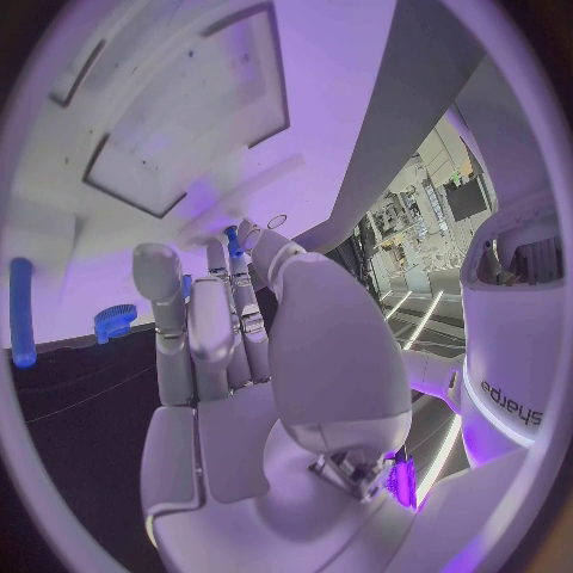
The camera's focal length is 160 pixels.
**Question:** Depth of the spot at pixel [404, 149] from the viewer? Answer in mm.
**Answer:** 140 mm

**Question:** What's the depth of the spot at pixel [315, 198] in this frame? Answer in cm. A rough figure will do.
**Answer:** 17 cm

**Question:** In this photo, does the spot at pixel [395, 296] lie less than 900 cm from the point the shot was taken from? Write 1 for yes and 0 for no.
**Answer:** 1

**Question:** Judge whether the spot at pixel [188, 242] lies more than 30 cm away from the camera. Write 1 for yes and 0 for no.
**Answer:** 0

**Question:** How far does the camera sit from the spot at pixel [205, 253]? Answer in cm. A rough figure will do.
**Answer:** 15 cm

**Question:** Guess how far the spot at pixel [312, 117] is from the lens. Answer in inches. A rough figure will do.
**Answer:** 3 in

